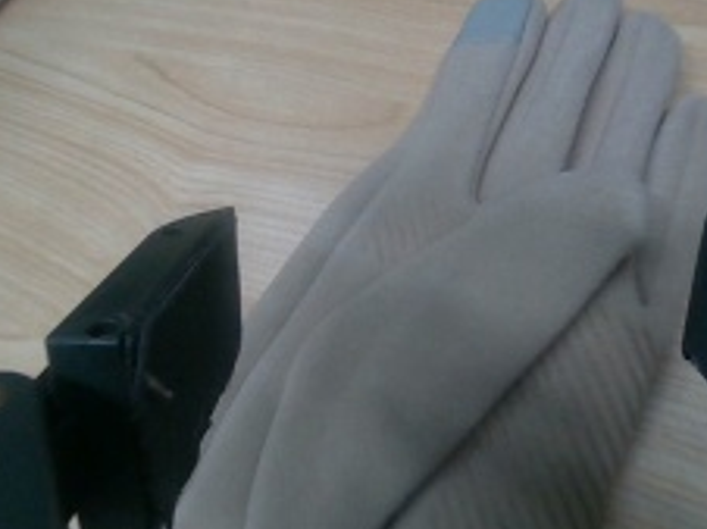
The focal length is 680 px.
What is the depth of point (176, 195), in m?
0.19
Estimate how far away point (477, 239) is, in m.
0.14
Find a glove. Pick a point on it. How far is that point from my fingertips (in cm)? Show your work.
Where the fingertips would meet: at (449, 264), depth: about 11.2 cm
Glove: at (464, 323), depth: about 13.6 cm
Ahead = object depth - fingertip depth = 13.6 - 11.2 = 2.4 cm
Right of the fingertips: about 0.5 cm
Down from the fingertips: about 1.3 cm
Distance = sqrt(ahead^2 + right^2 + down^2) = sqrt(2.4^2 + 0.5^2 + 1.3^2) = 2.8 cm
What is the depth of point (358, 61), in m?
0.21
